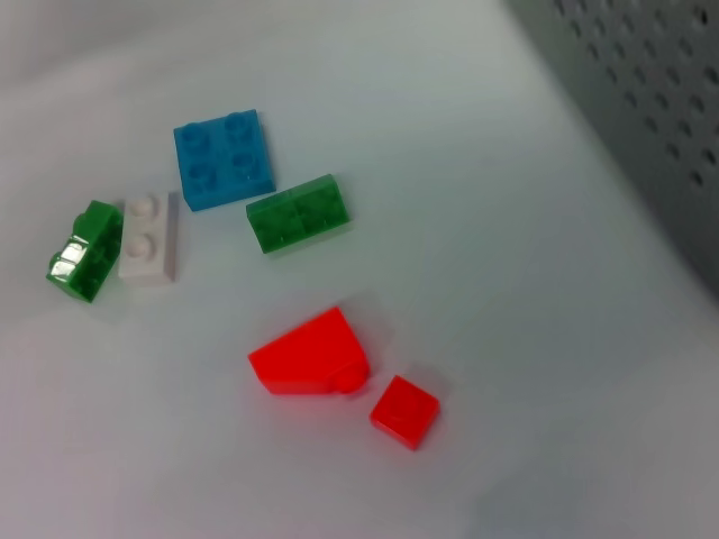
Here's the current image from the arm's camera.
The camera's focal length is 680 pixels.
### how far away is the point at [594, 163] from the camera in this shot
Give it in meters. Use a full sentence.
From the viewpoint of this photo, the point at [594, 163] is 0.235 meters away.

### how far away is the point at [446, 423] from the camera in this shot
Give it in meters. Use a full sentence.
From the viewpoint of this photo, the point at [446, 423] is 0.204 meters away.

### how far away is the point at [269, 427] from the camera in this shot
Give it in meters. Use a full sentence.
From the viewpoint of this photo, the point at [269, 427] is 0.210 meters away.

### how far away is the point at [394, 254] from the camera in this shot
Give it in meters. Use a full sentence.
From the viewpoint of this photo, the point at [394, 254] is 0.230 meters away.

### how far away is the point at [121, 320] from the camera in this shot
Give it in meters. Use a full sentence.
From the viewpoint of this photo, the point at [121, 320] is 0.232 meters away.

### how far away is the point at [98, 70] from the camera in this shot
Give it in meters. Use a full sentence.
From the viewpoint of this photo, the point at [98, 70] is 0.281 meters away.

